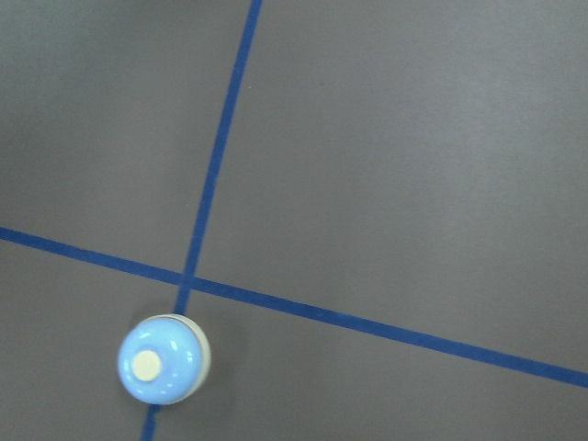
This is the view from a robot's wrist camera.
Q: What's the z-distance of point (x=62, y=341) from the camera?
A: 0.341 meters
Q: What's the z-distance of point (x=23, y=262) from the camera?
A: 0.356 meters
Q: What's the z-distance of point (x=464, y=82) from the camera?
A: 0.348 meters
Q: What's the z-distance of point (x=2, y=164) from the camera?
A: 0.375 meters
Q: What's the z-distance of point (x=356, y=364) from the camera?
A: 0.315 meters
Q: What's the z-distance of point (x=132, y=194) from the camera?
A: 0.357 meters
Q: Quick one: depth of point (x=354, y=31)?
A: 0.367 meters
